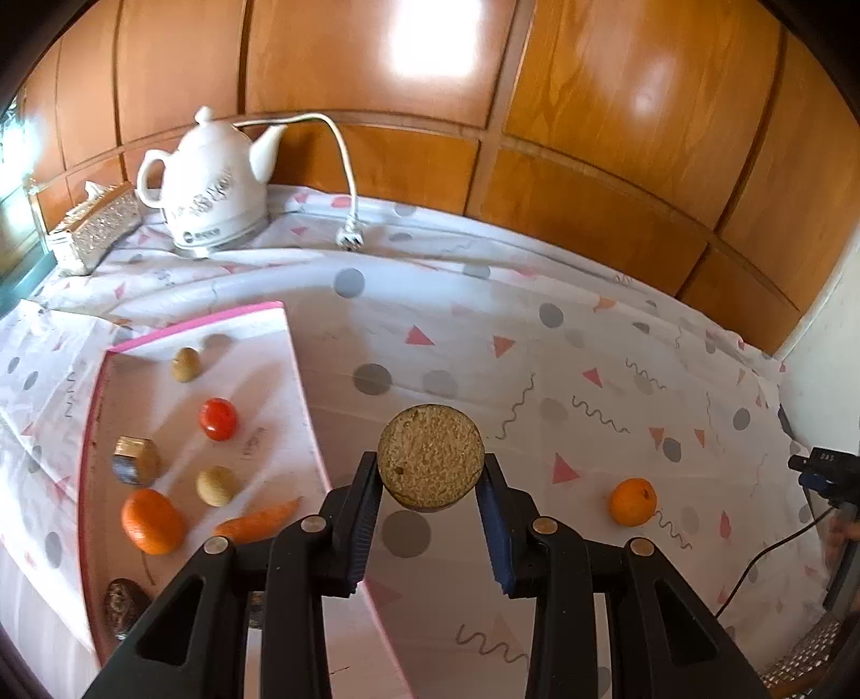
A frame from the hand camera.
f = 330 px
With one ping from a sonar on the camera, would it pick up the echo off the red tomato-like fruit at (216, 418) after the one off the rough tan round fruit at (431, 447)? Yes.
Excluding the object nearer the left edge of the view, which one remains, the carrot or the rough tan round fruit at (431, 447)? The rough tan round fruit.
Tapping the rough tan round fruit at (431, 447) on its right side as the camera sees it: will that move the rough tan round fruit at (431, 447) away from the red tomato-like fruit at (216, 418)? No.
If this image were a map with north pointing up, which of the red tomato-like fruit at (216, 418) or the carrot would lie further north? The red tomato-like fruit.
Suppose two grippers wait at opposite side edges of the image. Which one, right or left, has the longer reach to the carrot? Right.
